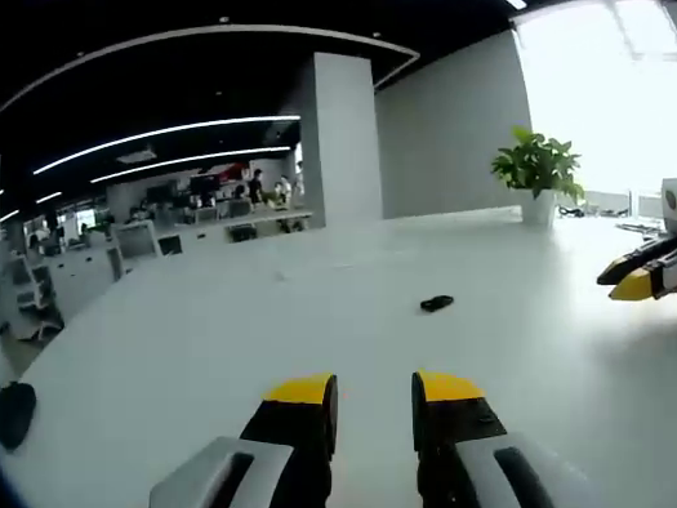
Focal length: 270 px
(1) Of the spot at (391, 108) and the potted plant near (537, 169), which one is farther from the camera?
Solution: The spot at (391, 108).
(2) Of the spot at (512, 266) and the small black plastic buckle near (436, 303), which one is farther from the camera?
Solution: The spot at (512, 266).
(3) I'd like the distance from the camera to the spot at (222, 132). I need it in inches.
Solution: About 172.2 inches.
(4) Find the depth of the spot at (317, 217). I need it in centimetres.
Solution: About 277.3 centimetres.
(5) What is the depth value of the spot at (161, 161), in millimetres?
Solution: About 4206 millimetres.
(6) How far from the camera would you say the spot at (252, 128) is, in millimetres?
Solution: About 4460 millimetres.
